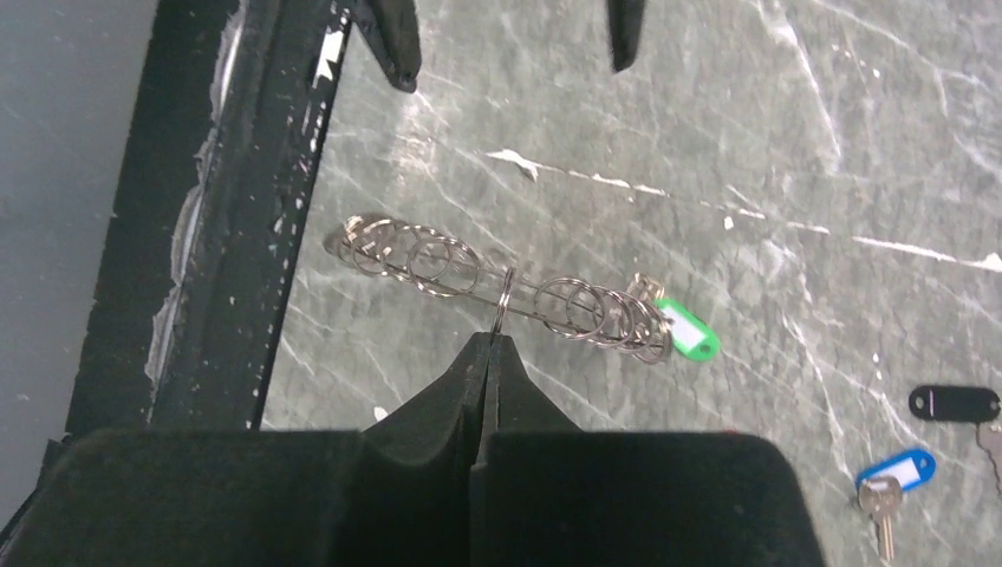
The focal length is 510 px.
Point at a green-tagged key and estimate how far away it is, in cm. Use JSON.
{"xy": [697, 343], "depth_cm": 30.7}
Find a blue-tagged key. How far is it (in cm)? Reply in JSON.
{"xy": [909, 466], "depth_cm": 30.8}
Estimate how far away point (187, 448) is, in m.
0.033
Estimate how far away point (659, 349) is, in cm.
31.5
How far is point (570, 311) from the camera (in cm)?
31.6
